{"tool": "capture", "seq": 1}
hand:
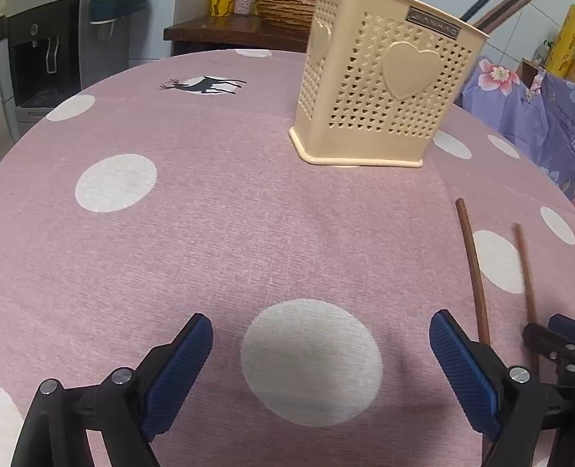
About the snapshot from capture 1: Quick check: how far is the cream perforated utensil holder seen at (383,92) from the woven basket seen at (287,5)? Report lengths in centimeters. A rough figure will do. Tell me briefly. 61 cm
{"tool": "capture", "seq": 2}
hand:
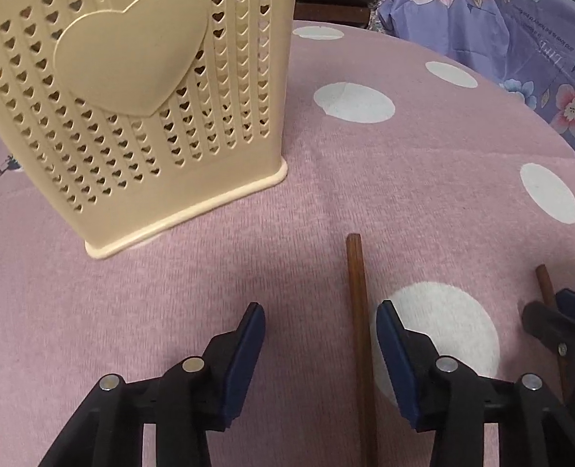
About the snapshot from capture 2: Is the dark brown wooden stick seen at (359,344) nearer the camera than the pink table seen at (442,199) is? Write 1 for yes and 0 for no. 1
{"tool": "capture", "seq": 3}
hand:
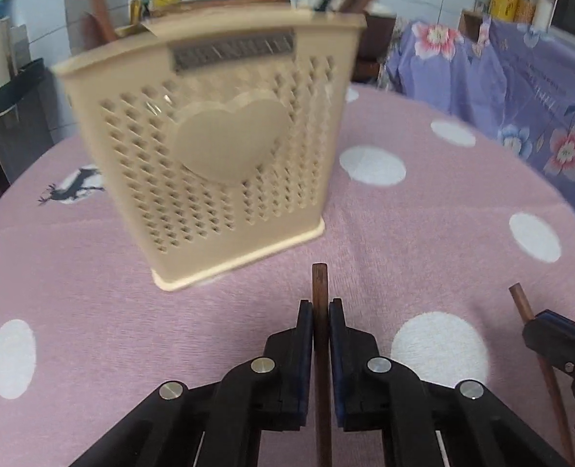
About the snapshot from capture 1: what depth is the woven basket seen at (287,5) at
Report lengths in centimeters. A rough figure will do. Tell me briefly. Around 59 cm.
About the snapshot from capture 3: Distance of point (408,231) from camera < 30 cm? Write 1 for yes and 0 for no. 1
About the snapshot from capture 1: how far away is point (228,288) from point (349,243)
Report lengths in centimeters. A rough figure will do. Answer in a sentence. I'd say 8 cm.
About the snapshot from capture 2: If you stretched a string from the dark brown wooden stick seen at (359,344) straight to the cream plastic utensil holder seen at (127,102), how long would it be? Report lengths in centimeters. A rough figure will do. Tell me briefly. Straight line: 13 cm.
